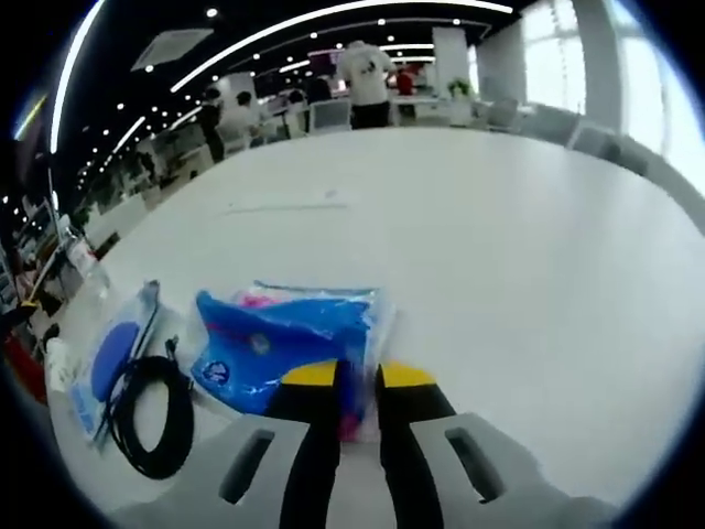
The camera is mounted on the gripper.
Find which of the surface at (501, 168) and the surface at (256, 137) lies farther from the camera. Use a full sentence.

Of the surface at (501, 168) and the surface at (256, 137), the one with the larger depth is the surface at (256, 137).

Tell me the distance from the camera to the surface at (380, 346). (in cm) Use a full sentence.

Seen from the camera, the surface at (380, 346) lies at a depth of 13.7 cm.

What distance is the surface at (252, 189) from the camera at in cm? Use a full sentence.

The surface at (252, 189) appears at a camera distance of 42.0 cm.

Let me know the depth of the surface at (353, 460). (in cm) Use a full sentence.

The estimated depth of the surface at (353, 460) from the camera is 8.6 cm.

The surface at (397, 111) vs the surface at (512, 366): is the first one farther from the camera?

Yes

